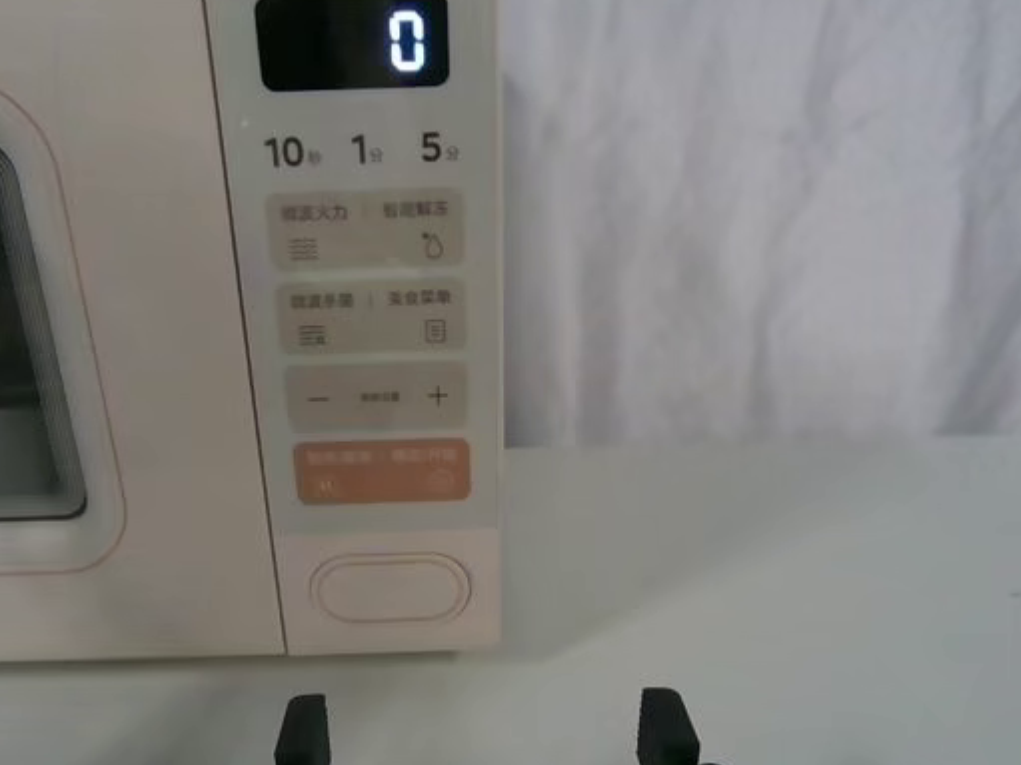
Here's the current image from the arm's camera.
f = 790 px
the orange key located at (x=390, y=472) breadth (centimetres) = 2.2
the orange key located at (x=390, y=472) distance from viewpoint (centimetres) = 26.2
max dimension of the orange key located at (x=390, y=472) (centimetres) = 5.8
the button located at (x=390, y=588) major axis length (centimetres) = 5.6
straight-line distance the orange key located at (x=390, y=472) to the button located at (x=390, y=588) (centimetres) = 4.5
